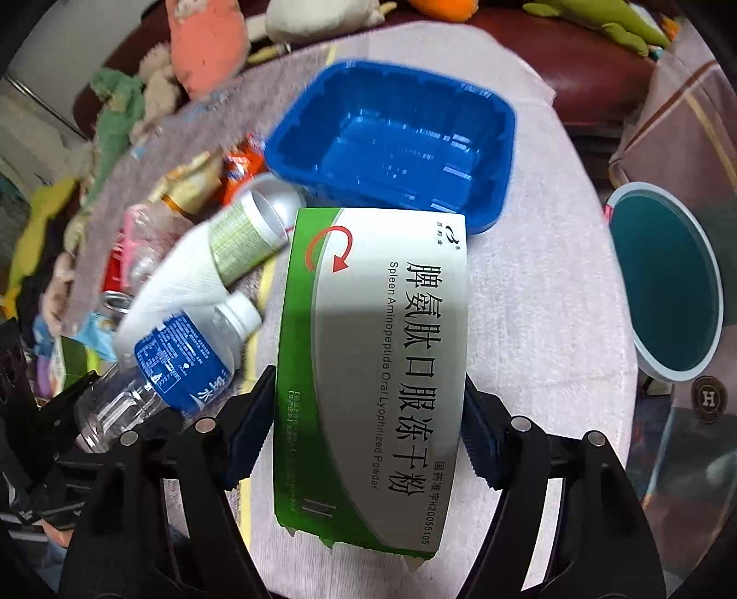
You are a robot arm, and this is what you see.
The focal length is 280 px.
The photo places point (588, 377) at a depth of 129 mm.
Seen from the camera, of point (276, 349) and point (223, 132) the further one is point (223, 132).
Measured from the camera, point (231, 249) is 187 mm away.
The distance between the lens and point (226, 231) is 183 mm.
